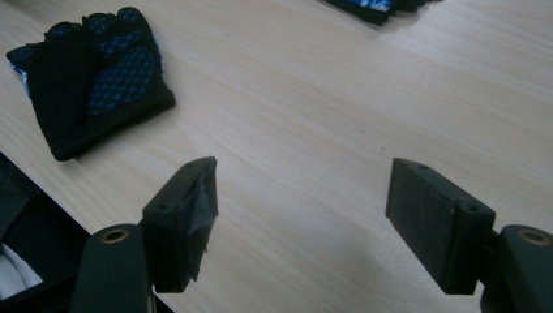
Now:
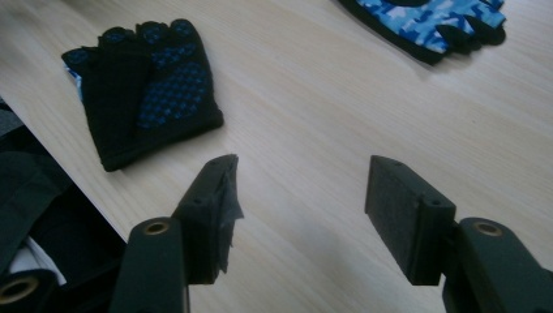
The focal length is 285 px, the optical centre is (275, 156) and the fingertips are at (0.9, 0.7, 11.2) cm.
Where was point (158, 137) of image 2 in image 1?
[108, 122]
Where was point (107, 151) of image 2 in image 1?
[56, 141]
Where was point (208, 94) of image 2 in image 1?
[156, 75]
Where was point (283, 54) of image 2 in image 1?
[232, 30]
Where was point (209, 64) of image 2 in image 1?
[157, 47]
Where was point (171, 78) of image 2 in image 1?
[120, 65]
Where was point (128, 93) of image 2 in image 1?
[75, 83]
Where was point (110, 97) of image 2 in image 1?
[57, 88]
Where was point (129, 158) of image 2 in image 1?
[79, 145]
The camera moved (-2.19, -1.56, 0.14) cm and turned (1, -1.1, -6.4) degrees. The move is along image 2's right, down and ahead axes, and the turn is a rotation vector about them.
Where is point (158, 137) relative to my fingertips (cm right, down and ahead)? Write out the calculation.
Match in image 1: (108, 122)
Lens distortion: small
With the camera's turn undone = (108, 122) rotated by (-1, 1.1, 6.4) degrees = (120, 110)
Parallax in x = 120 - 158 = -38 px
Pixels from centre = 120 - 275 = -155 px
Depth = (focal length * move right - pixels from centre * move ahead) / parallax = (285 * (-2.19) - (-155) * 0.14) / (-38) = (-624.15 - (-21.7)) / (-38) = -602.45 / (-38) = 15.9 cm
Right of the camera = (x - centre x) * depth / focal length = (158 - 275) * 15.9 / 285 = -6.5 cm
Down from the camera = (y - centre y) * depth / focal length = (137 - 156) * 15.9 / 285 = -1.1 cm
Offset = (right, down, depth) - fingertips = (-6.5, -1.1, 15.9) - (0.9, 0.7, 11.2) = (-7.4, -1.8, 4.7) cm
Between the fingers? no
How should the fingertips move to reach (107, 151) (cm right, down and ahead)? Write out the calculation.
Match in image 1: (56, 141)
Lens distortion: small
With the camera's turn undone = (56, 141) rotated by (-1, 1.1, 6.4) degrees = (68, 123)
Parallax in x = 68 - 107 = -39 px
Pixels from centre = 68 - 275 = -207 px
Depth = (focal length * move right - pixels from centre * move ahead) / parallax = (285 * (-2.19) - (-207) * 0.14) / (-39) = (-624.15 - (-28.98)) / (-39) = -595.17 / (-39) = 15.3 cm
Right of the camera = (x - centre x) * depth / focal length = (107 - 275) * 15.3 / 285 = -9.0 cm
Down from the camera = (y - centre y) * depth / focal length = (151 - 156) * 15.3 / 285 = -0.3 cm
Offset = (right, down, depth) - fingertips = (-9.0, -0.3, 15.3) - (0.9, 0.7, 11.2) = (-9.9, -1.0, 4.1) cm
Between the fingers? no
